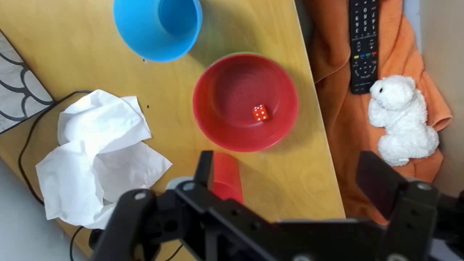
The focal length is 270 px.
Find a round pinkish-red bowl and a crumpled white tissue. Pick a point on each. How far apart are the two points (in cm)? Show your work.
Round pinkish-red bowl: at (246, 83), depth ≈ 33.8 cm
Crumpled white tissue: at (81, 160), depth ≈ 33.6 cm
Gap across the image ≈ 23.0 cm
Depth gap = 33.8 − 33.6 = 0.2 cm
Straight-line distance = √(gap across the image² + depth gap²) = √(23.0² + 0.2²) = 23.0 cm
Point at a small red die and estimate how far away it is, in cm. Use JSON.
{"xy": [259, 113], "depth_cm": 34.0}
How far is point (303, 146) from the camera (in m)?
0.39
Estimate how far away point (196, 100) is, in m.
0.31
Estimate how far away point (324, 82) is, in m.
0.52
